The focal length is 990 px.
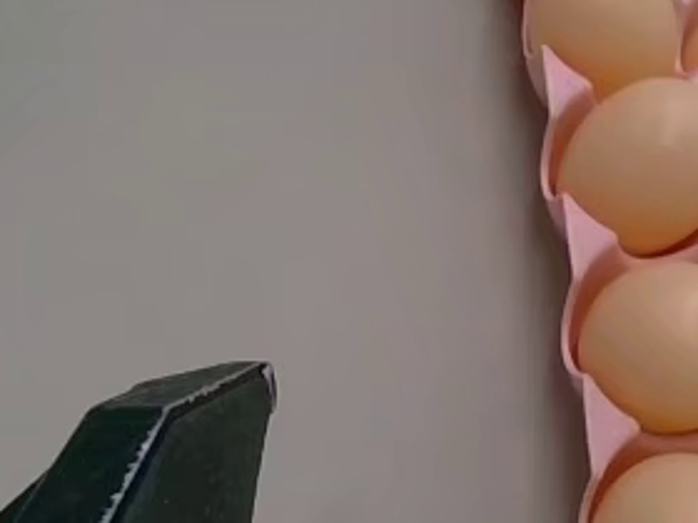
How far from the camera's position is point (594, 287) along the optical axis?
0.731 feet

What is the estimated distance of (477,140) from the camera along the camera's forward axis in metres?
0.277

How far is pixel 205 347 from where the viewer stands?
0.224 m

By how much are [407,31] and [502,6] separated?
0.036 meters

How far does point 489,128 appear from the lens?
0.281m

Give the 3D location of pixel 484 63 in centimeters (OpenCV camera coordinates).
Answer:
(4.0, -5.8, 29.3)

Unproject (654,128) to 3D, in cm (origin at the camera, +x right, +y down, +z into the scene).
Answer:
(7.3, -3.2, 23.0)

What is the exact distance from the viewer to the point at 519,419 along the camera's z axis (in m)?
0.233

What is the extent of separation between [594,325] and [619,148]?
0.148 ft

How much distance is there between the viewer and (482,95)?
0.939 ft

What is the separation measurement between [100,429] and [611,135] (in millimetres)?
182

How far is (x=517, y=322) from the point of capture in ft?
0.815

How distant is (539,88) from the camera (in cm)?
25.9

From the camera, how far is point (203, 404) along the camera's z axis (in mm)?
83

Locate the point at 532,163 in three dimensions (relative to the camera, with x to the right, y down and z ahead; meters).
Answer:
(0.052, -0.028, 0.278)
